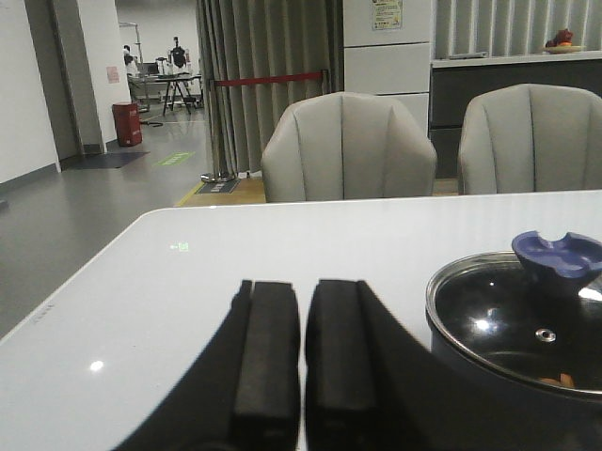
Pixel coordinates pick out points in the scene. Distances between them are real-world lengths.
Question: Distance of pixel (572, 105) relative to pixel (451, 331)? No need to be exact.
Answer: 47 in.

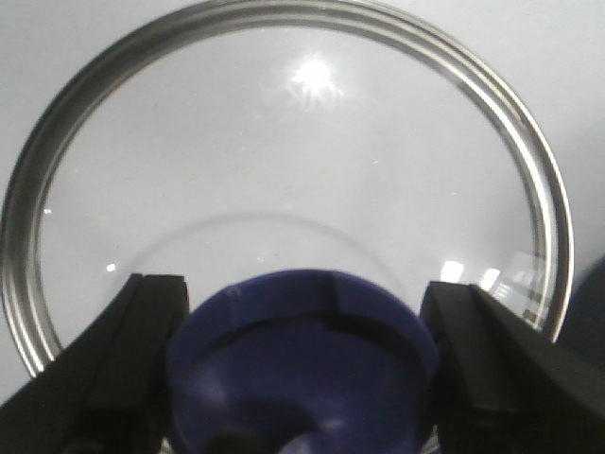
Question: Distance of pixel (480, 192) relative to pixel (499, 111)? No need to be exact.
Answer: 2 in.

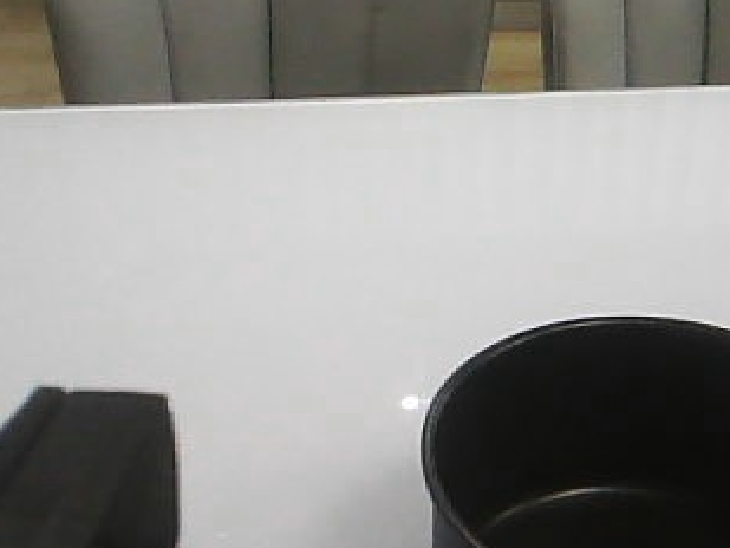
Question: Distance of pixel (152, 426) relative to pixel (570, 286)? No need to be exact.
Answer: 23 in.

